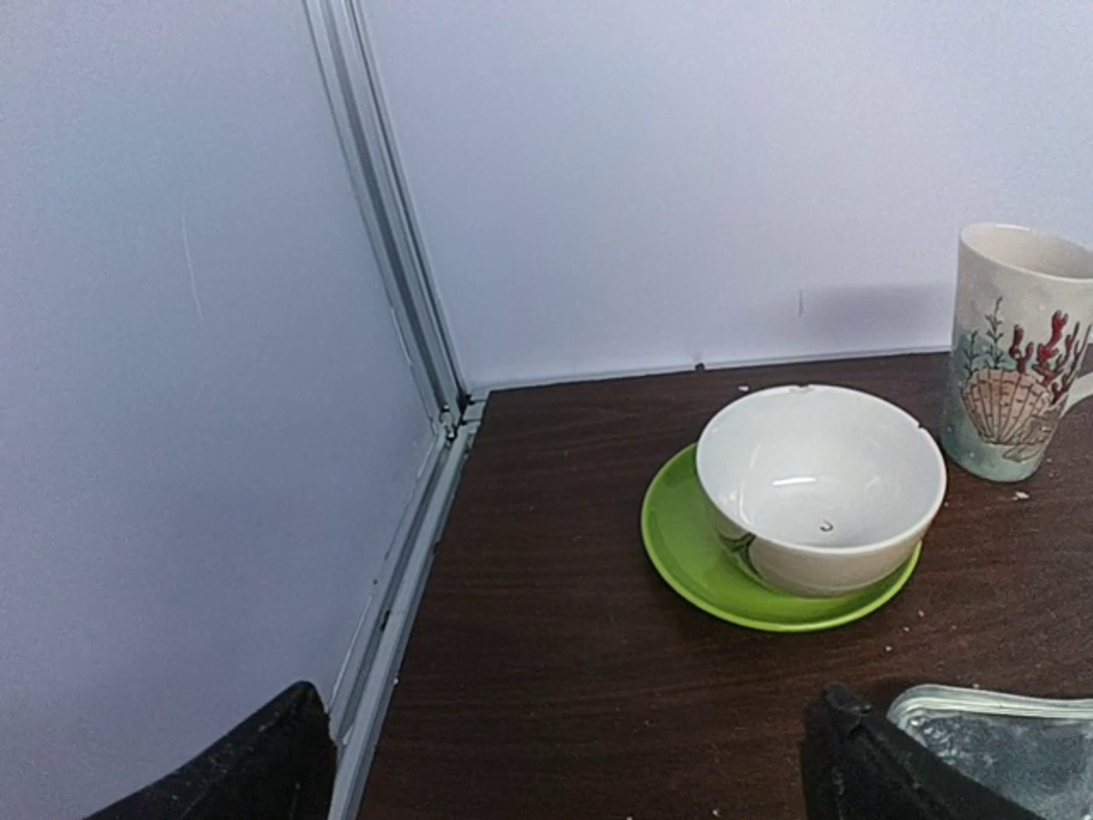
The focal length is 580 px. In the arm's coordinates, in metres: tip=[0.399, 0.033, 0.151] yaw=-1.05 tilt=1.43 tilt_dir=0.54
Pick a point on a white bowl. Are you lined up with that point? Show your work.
White bowl: pixel (822, 479)
Going straight down, the gripper lands: below the picture
Offset right in the picture: about 0.122 m
Offset up in the picture: about 0.178 m
Picture right, in the arm's axes = (cos(yaw), sin(yaw)) = (cos(-1.05), sin(-1.05)) = (0.498, -0.867)
Picture up, in the arm's axes = (-sin(yaw), cos(yaw)) = (0.867, 0.498)
Move = offset right * picture right + offset up * picture up = 0.122 * (0.498, -0.867) + 0.178 * (0.867, 0.498) = (0.215, -0.017) m
Target = tip + move = (0.399, 0.033) + (0.215, -0.017) = (0.614, 0.016) m
Distance to move = sqrt(0.215^2 + (-0.017)^2) = 0.216 m
Lined up (within 0.02 m)? 0.216 >= 0.02, so no
